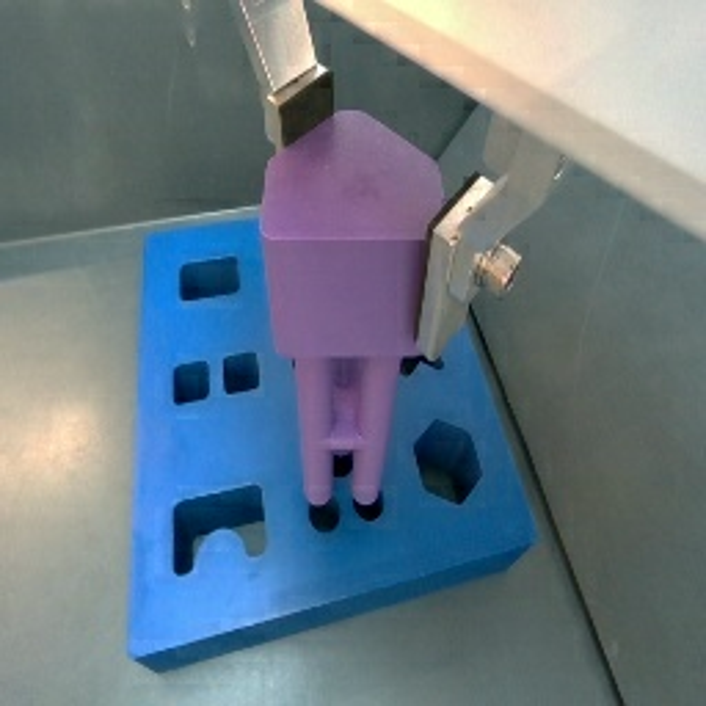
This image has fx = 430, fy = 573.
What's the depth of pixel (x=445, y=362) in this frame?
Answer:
0.305 meters
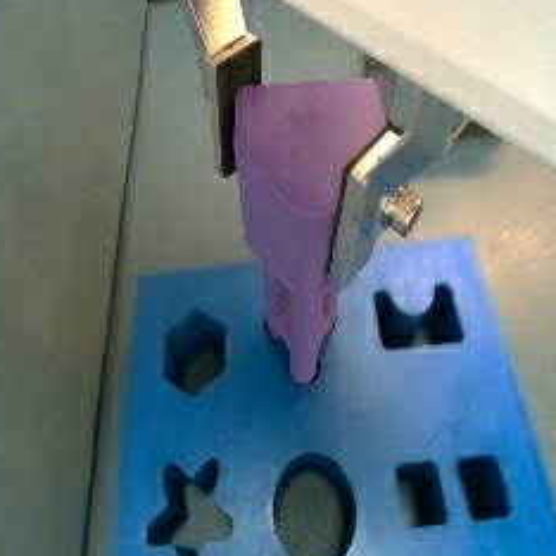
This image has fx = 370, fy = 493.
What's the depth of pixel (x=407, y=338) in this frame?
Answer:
0.262 meters
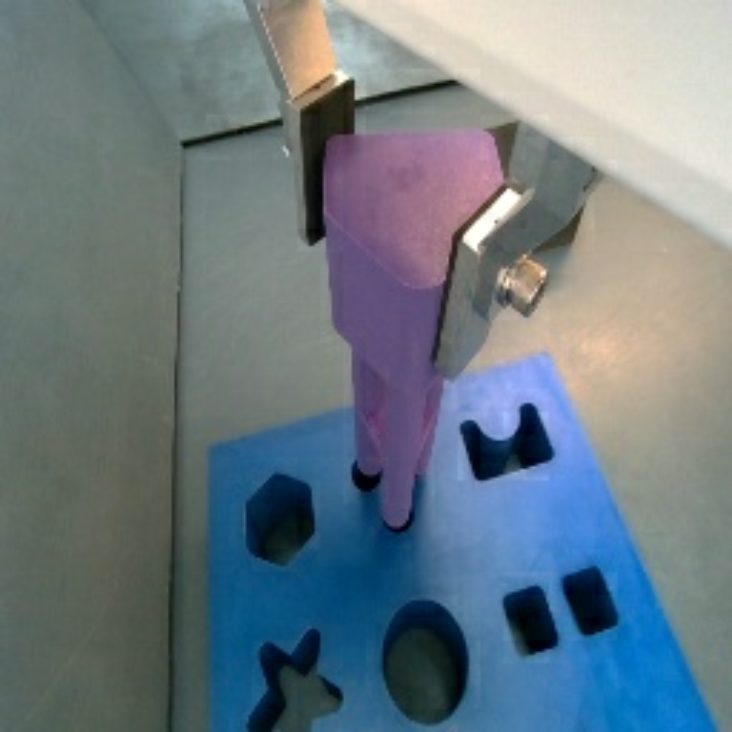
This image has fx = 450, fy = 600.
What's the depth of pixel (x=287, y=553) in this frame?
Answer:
0.297 meters
